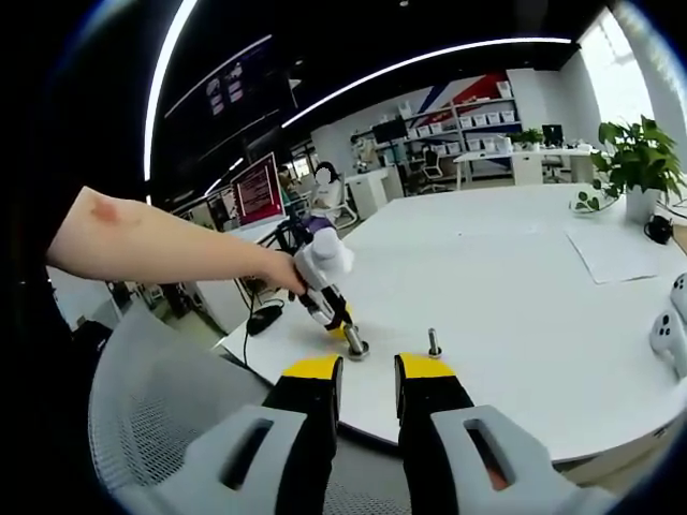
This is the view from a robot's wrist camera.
The slim bolt @ column 433, row 343 sits 290 millimetres from the camera.
In this photo, of the spot at pixel column 200, row 291 and the stud @ column 356, row 346, the one closer to the camera is the stud @ column 356, row 346.
The spot at pixel column 188, row 181 appears at a camera distance of 3859 millimetres.
